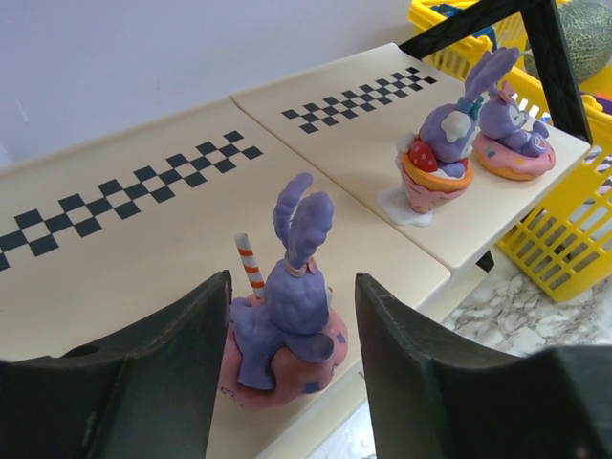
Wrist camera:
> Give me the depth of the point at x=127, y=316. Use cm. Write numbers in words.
Eighteen centimetres.
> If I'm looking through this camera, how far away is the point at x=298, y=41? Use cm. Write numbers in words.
Fifty-six centimetres.
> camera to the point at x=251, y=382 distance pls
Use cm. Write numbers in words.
Fifteen centimetres.
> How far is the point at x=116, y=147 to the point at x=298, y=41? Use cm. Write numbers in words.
Thirty-nine centimetres.
